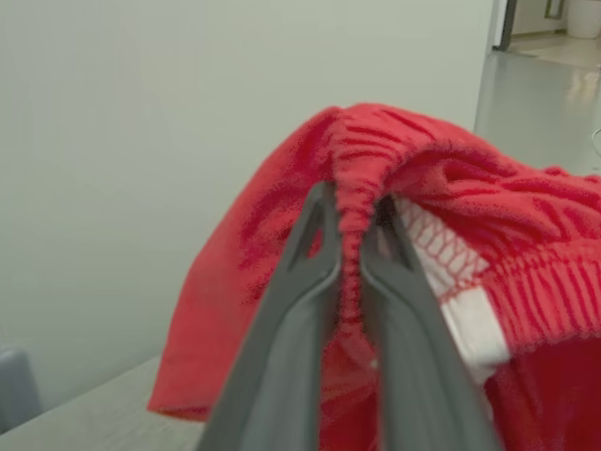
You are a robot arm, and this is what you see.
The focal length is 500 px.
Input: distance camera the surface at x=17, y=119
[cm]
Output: 50.9cm
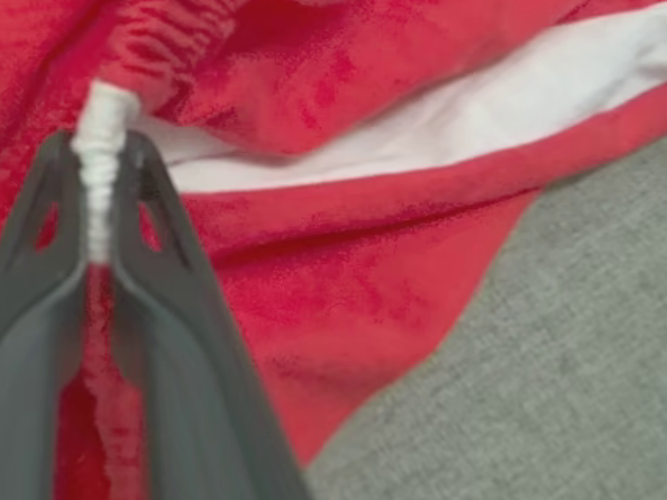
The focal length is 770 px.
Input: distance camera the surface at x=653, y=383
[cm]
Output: 16.9cm
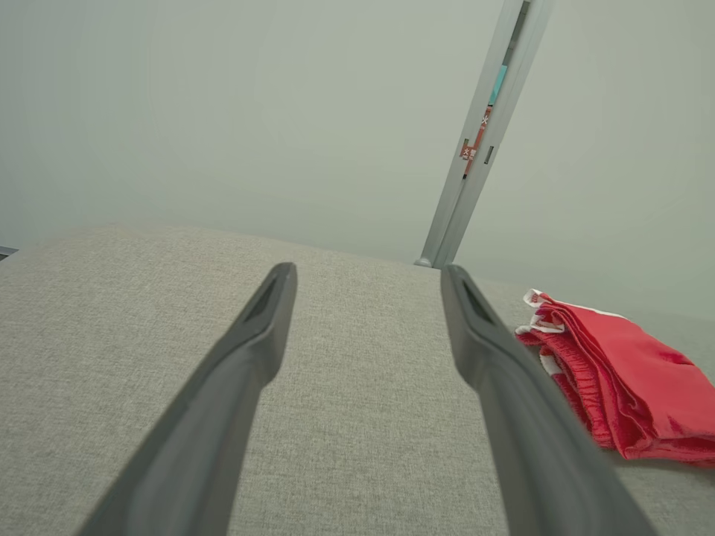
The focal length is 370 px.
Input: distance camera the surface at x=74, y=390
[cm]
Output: 22.4cm
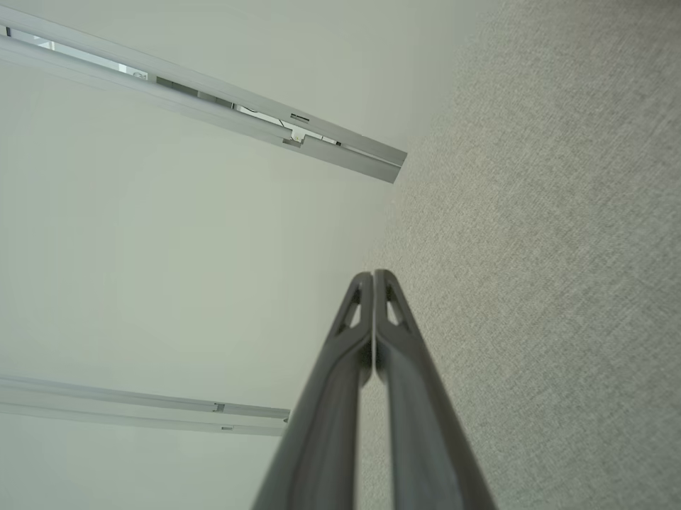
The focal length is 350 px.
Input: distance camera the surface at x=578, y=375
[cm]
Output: 14.8cm
